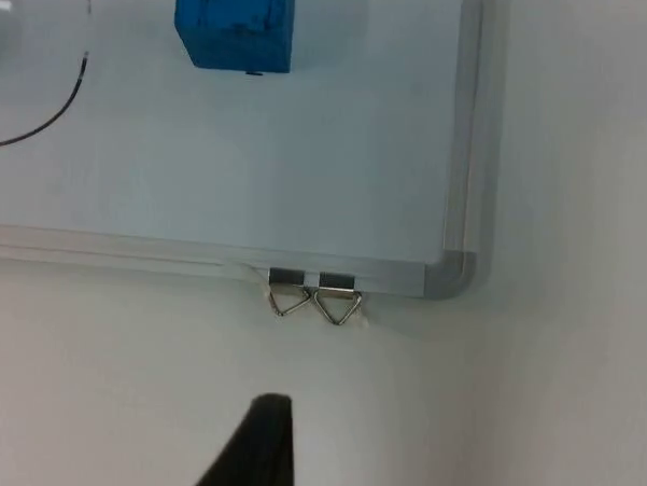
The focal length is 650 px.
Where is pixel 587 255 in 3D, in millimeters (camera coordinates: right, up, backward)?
(129, -6, -326)

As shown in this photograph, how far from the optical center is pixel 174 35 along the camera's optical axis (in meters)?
0.342

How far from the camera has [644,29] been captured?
0.339 meters

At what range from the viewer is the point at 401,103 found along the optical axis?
0.333 metres

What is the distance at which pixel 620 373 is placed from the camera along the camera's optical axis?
1.045 feet

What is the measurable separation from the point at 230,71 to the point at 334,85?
0.174ft

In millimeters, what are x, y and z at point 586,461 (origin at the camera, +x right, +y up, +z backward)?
(125, -105, -314)

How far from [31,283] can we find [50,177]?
55 millimetres

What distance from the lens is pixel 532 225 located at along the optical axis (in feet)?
1.078

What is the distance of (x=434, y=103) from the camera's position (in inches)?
13.10

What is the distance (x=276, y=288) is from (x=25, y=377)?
0.438 feet

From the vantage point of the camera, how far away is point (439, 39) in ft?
1.106

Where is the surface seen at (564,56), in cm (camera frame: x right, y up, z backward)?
(12.2, 9.4, -33.9)

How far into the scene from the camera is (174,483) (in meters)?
0.319

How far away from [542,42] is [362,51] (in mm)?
91

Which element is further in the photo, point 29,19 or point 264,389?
point 29,19

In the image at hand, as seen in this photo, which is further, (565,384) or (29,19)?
(29,19)

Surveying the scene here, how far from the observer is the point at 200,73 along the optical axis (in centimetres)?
33.9

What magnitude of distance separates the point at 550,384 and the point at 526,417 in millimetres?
20

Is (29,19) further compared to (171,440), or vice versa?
(29,19)
